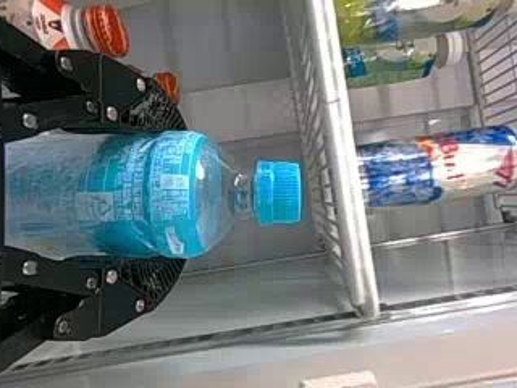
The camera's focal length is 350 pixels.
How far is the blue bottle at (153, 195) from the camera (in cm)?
15.8
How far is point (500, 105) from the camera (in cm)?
53.4
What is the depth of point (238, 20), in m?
0.551
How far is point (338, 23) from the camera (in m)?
0.265
